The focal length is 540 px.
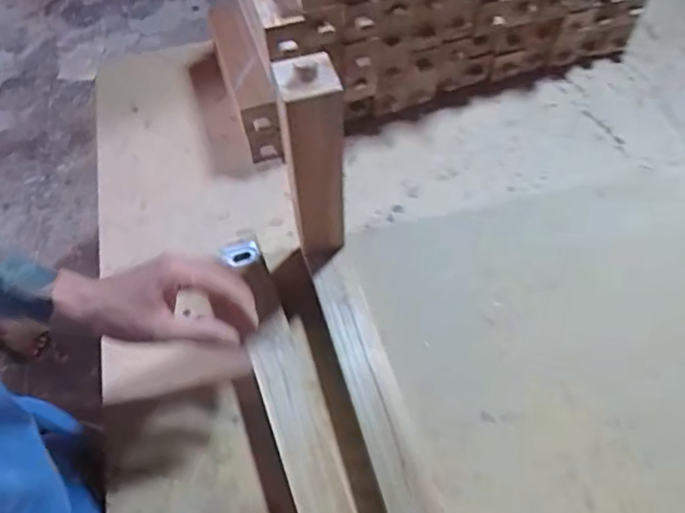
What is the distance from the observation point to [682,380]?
0.546 m

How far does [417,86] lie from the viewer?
0.759m

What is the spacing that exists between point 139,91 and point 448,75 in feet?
1.490

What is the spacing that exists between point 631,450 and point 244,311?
392 millimetres

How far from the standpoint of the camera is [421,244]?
25.01 inches

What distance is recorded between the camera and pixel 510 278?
61.5cm

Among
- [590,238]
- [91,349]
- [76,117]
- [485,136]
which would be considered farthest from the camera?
[76,117]

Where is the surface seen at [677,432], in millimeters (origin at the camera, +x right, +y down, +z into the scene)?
(325, 171, 521)

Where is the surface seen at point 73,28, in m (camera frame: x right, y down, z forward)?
(-1.173, -0.995, 2.340)

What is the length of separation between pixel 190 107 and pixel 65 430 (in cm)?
45.5

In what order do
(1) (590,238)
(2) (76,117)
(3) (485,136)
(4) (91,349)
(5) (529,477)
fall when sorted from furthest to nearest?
(2) (76,117), (4) (91,349), (3) (485,136), (1) (590,238), (5) (529,477)

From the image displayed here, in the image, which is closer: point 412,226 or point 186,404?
point 186,404

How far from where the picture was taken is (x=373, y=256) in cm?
62.8

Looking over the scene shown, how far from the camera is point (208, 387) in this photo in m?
0.551

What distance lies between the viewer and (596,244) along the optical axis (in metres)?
0.636

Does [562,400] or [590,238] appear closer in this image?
[562,400]

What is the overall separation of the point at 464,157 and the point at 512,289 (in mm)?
195

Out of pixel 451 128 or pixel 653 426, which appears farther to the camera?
pixel 451 128

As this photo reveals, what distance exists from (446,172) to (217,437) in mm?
417

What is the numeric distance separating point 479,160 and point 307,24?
27.2 cm

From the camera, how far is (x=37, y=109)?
6.466ft

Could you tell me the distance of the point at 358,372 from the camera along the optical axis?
1.699 ft

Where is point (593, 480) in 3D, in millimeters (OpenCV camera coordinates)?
(236, 210, 504)
